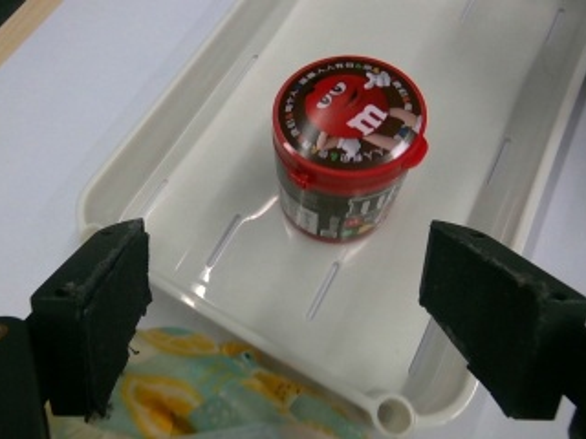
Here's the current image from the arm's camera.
**Is the round red-lidded candy tub at (348, 110) less wide than 8 centimetres? Answer yes or no.**
Yes

**Up or down: where is the tray at (317, 299) in the image relative to the round red-lidded candy tub at (348, 110)?**
Down

